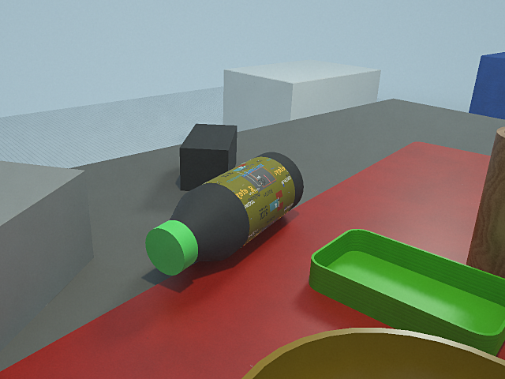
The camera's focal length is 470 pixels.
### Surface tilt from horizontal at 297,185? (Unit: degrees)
76

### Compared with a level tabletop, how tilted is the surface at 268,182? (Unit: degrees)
44

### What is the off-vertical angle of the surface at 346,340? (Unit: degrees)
7

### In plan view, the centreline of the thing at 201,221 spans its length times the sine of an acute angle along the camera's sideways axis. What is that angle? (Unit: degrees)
30

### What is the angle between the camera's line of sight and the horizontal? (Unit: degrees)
23

